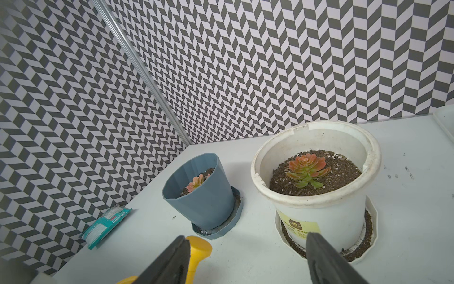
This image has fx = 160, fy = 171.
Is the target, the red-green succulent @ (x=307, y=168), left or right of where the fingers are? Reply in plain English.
Looks like right.

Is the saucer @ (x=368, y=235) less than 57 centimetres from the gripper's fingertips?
yep

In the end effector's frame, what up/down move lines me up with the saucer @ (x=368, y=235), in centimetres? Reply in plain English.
The gripper should go 12.7 centimetres down.

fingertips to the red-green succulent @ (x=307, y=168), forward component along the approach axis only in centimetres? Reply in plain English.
About 14.3 centimetres.

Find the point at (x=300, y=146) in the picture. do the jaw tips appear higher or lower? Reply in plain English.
The jaw tips are lower in the picture.

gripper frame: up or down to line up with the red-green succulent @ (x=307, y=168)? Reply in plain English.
Go down.

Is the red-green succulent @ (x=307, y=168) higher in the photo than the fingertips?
Yep.

